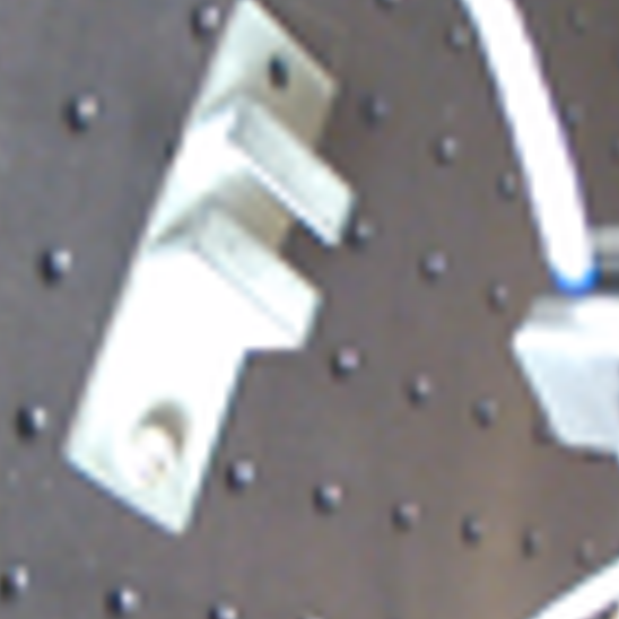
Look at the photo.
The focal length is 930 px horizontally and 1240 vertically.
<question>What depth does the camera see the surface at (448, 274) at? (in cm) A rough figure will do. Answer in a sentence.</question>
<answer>It's 25 cm away.</answer>
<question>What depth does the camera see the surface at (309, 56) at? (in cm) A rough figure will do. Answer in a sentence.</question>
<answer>It's 22 cm away.</answer>
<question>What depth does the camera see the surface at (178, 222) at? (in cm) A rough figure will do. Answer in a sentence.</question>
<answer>It's 20 cm away.</answer>
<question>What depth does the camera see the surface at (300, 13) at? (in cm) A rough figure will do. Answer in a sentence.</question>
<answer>It's 22 cm away.</answer>
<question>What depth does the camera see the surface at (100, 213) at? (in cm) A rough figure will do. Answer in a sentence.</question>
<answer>It's 19 cm away.</answer>
